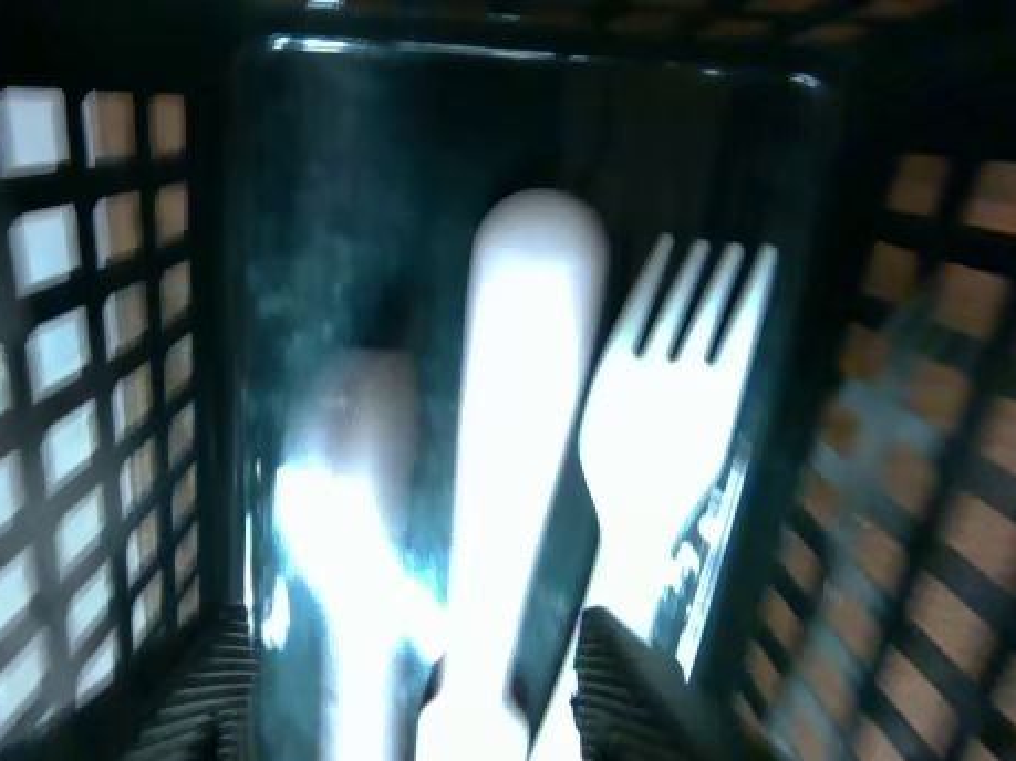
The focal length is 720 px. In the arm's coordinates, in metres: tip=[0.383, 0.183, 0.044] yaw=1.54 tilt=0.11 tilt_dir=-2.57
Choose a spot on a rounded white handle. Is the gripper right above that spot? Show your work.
Rounded white handle: pixel (527, 443)
Spot straight below the gripper: (424, 483)
Error right in the image ≈ 0.019 m
Error up in the image ≈ 0.012 m
Image right, in the arm's axes = (cos(yaw), sin(yaw)) = (cos(1.54), sin(1.54)) = (0.031, 1.000)
Image up, in the arm's axes = (-sin(yaw), cos(yaw)) = (-1.000, 0.031)
Move = error right × image right + error up × image up = 0.019 × (0.031, 1.000) + 0.012 × (-1.000, 0.031) = (-0.011, 0.019) m
Target = tip + move = (0.383, 0.183) + (-0.011, 0.019) = (0.372, 0.202) m
Distance to move = √((-0.011)² + 0.019²) = 0.022 m
Lined up (within 0.02 m)? 0.022 ≥ 0.02, so no
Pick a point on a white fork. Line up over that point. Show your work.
White fork: pixel (665, 417)
Spot straight below the gripper: (424, 483)
Error right in the image ≈ 0.045 m
Error up in the image ≈ 0.016 m
Image right, in the arm's axes = (cos(yaw), sin(yaw)) = (cos(1.54), sin(1.54)) = (0.031, 1.000)
Image up, in the arm's axes = (-sin(yaw), cos(yaw)) = (-1.000, 0.031)
Move = error right × image right + error up × image up = 0.045 × (0.031, 1.000) + 0.016 × (-1.000, 0.031) = (-0.015, 0.045) m
Target = tip + move = (0.383, 0.183) + (-0.015, 0.045) = (0.368, 0.228) m
Distance to move = √((-0.015)² + 0.045²) = 0.047 m
Already lined up (within 0.02 m)? 0.047 ≥ 0.02, so no
